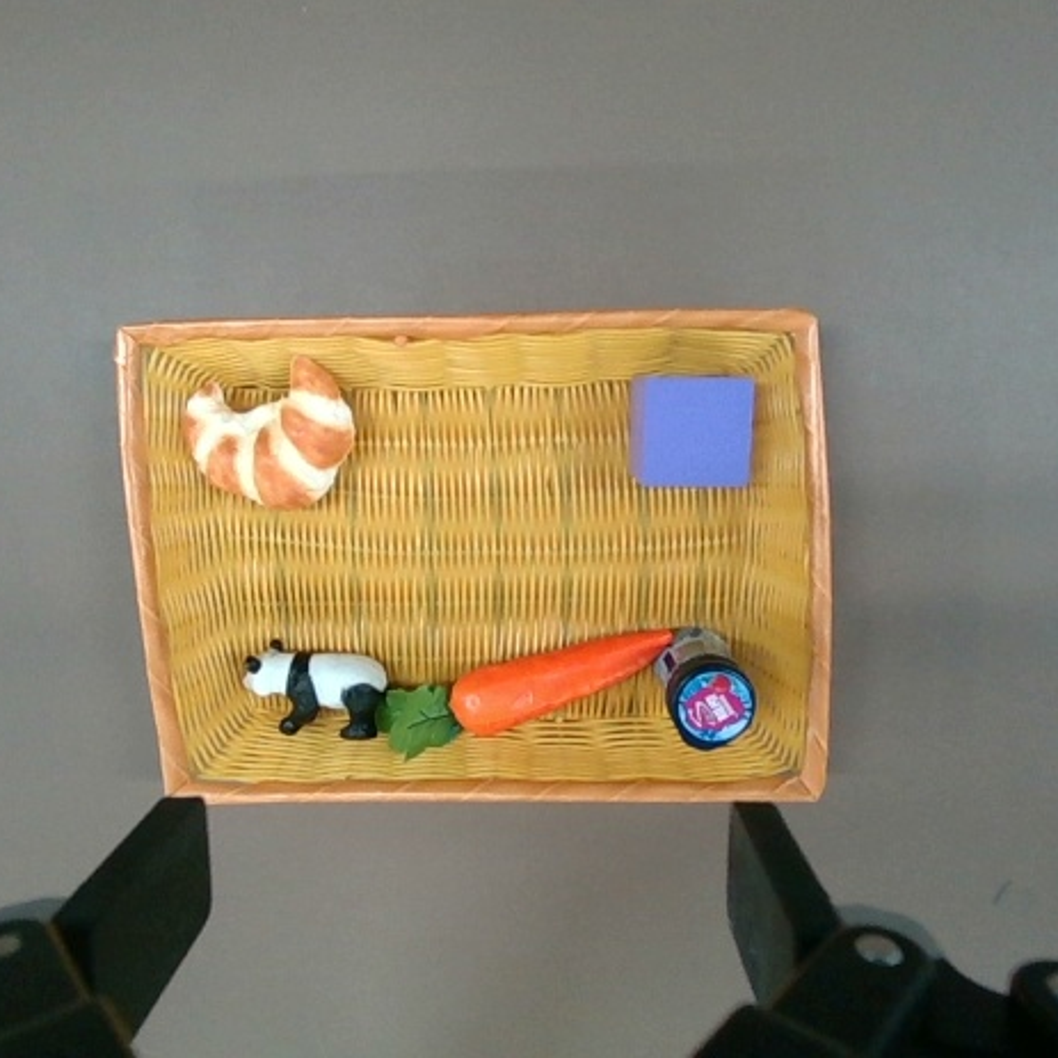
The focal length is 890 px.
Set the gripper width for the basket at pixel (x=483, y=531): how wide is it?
27.7 cm

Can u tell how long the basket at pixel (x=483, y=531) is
39.5 cm

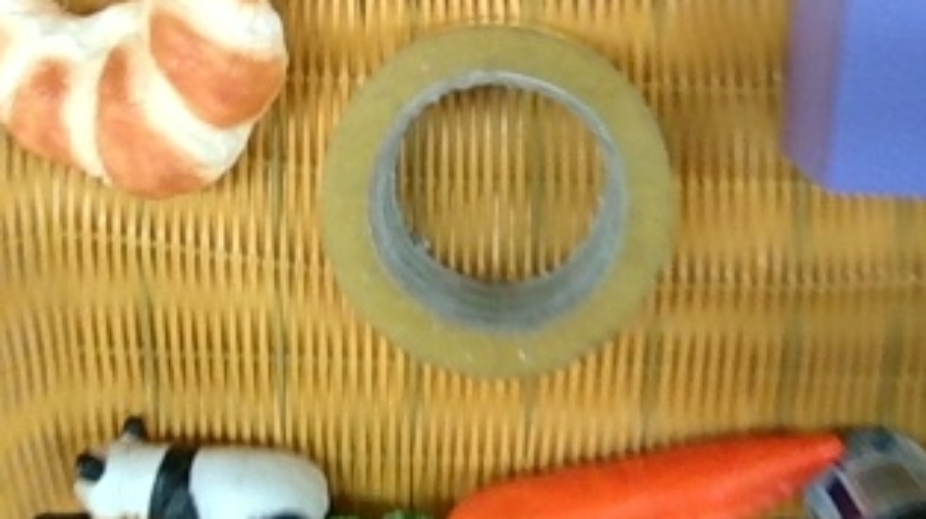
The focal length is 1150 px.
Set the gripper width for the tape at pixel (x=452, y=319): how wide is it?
10.9 cm

